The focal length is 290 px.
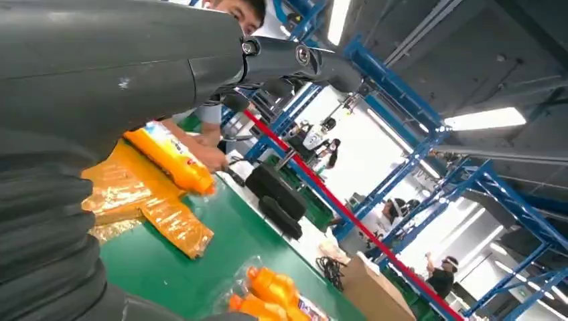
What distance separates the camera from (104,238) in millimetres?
373
